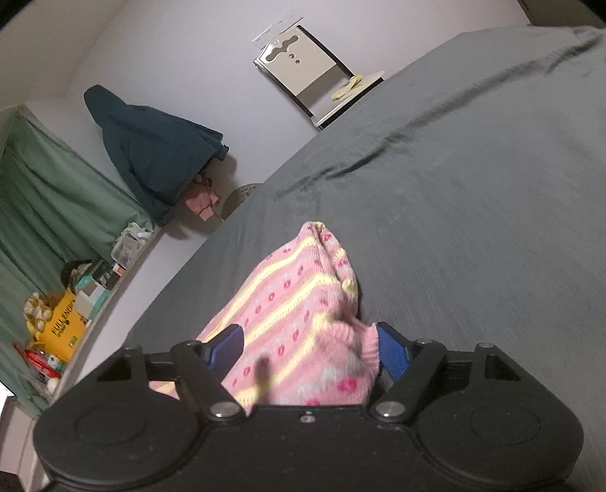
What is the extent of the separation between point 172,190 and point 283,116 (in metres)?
0.784

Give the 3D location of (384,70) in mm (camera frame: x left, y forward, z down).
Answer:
(-456, 1373, -1168)

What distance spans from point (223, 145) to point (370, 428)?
1.697m

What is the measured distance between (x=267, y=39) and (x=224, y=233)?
1404 mm

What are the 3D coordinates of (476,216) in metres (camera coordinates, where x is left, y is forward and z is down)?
(-0.102, 0.149, -0.028)

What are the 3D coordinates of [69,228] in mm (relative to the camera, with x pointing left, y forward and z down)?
(1420, 1199, -197)

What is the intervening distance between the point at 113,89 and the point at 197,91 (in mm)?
620

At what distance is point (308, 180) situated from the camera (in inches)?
16.02

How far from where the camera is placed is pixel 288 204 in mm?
398

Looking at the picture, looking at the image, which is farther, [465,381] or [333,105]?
[333,105]

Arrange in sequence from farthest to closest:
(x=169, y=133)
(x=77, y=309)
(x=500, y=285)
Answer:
(x=169, y=133) → (x=77, y=309) → (x=500, y=285)

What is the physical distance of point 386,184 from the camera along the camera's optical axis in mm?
249

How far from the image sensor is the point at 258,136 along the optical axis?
1.574m

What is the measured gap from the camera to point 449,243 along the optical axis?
0.500ft

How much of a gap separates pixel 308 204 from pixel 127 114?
1.406 m

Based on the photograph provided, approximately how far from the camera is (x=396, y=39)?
1263 mm

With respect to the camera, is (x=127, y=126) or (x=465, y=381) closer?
(x=465, y=381)

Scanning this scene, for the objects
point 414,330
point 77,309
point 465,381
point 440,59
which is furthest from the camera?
point 77,309

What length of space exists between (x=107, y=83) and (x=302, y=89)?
4.290 ft

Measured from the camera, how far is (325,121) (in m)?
1.120

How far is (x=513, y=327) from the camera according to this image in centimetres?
9.5

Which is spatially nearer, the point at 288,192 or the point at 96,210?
the point at 288,192

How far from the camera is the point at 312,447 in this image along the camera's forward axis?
0.154 ft
